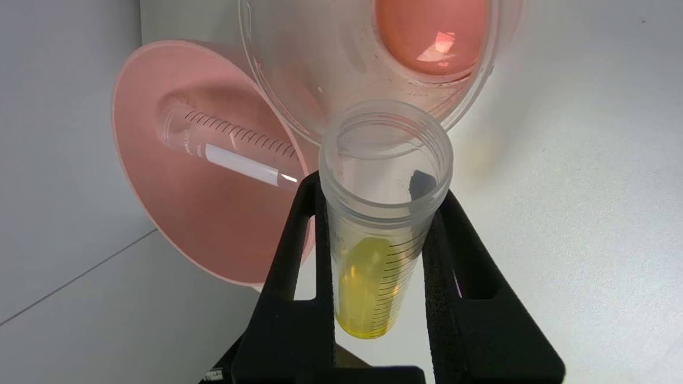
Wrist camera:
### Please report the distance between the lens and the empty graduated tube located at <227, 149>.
9.4 in.

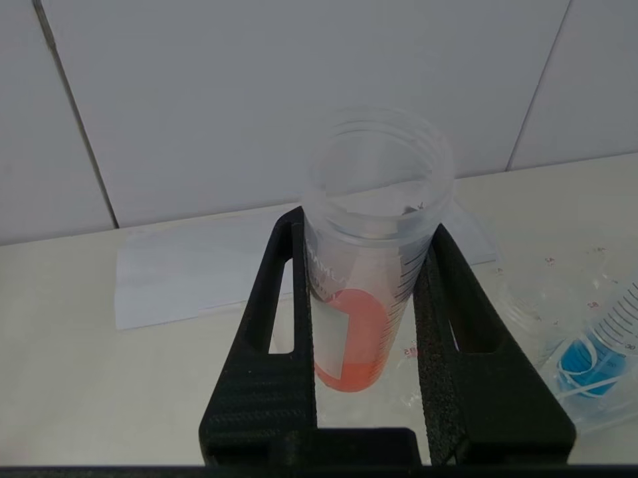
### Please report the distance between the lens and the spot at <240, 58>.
12.4 in.

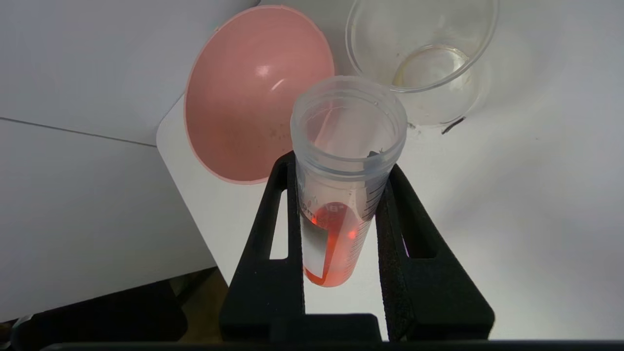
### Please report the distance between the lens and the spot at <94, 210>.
18.1 in.

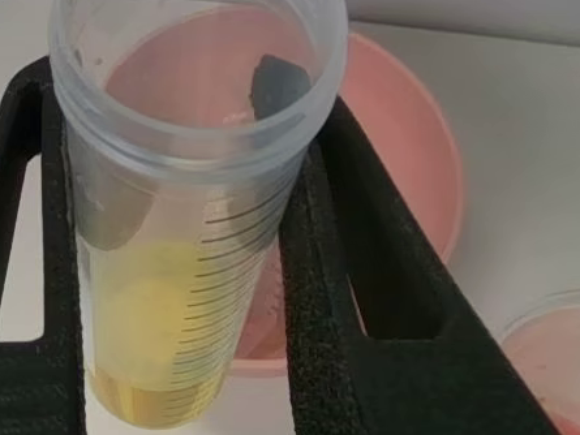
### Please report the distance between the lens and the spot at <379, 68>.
13.4 in.

